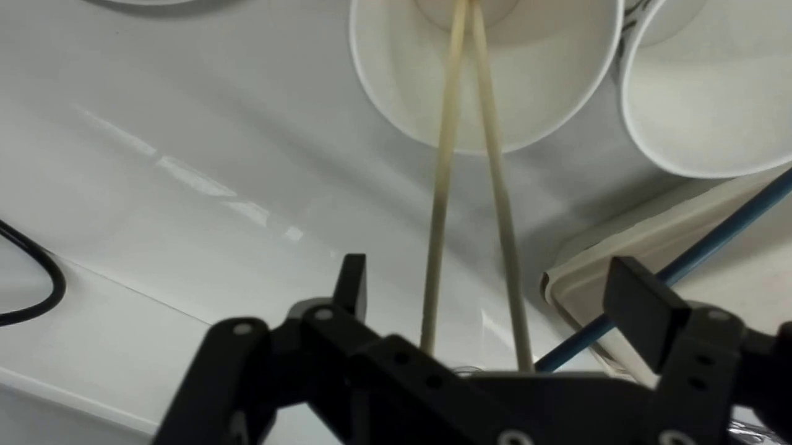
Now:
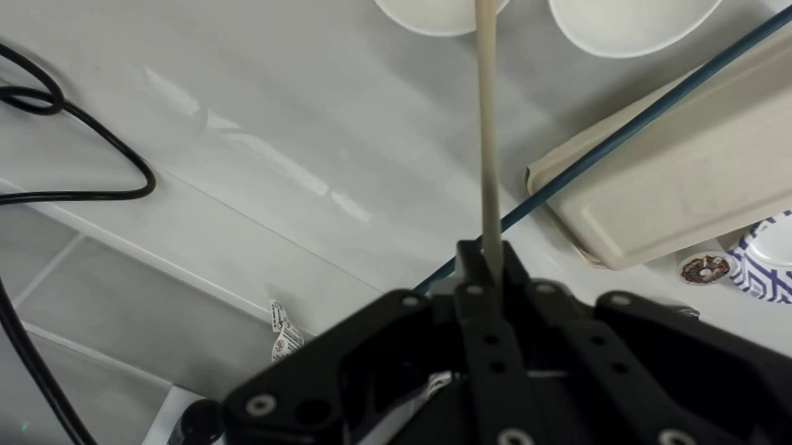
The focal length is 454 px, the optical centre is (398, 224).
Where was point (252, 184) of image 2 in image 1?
[196, 280]
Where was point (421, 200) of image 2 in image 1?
[407, 295]
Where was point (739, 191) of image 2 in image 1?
out of view
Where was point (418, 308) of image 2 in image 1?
on the gripper
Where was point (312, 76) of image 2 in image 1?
[268, 158]
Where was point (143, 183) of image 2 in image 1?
[49, 288]
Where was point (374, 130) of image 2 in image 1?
[349, 220]
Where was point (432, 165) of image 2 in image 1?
[421, 257]
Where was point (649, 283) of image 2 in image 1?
hidden
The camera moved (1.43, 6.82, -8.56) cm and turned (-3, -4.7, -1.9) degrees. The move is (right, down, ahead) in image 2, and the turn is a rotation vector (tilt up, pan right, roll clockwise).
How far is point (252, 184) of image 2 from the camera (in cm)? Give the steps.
Match in image 1: (196, 280)
Lens distortion: small
With the camera's turn undone = (196, 280) rotated by (3, 4.7, 1.9) degrees = (239, 249)
Disparity in y = 249 − 184 = 65 px
Pixels from centre = 249 − 224 = 25 px
Depth = (focal length × move down − pixels from centre × move ahead) / disparity = (454 × 6.82 − 25 × (-8.56)) / 65 = (3096.28 − (-214)) / 65 = 3310.28 / 65 = 50.9 cm
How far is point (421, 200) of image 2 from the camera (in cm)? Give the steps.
Match in image 1: (407, 295)
Lens distortion: small
With the camera's turn undone = (407, 295) rotated by (3, 4.7, 1.9) degrees = (442, 272)
Disparity in y = 272 − 200 = 72 px
Pixels from centre = 272 − 224 = 48 px
Depth = (focal length × move down − pixels from centre × move ahead) / disparity = (454 × 6.82 − 48 × (-8.56)) / 72 = (3096.28 − (-410.88)) / 72 = 3507.16 / 72 = 48.7 cm
